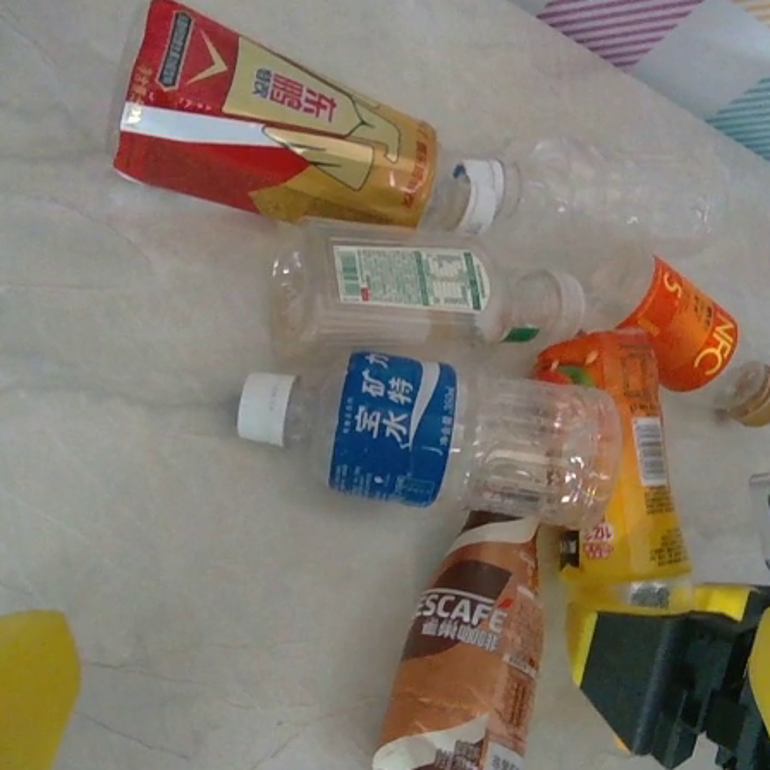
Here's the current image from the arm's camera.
Up or down, going by the wrist camera, to point the end effector at the brown coffee bottle at (470, 662)? down
What's the planar correction from the current tool axis to the red-and-gold bottle at (272, 131), in centimetres? A rough figure will do. 6 centimetres to the left, 5 centimetres up
Along the gripper's forward direction, how far do the fingertips have left to the red-and-gold bottle at (272, 131), in centimetres? A rough figure will do. 23 centimetres
Is the green-and-white label on the gripper's line, within 3.1 centimetres? yes
Do I correct left or right to get aligned with the orange bottle at (684, 329)? right
left or right for the brown coffee bottle at (470, 662) right
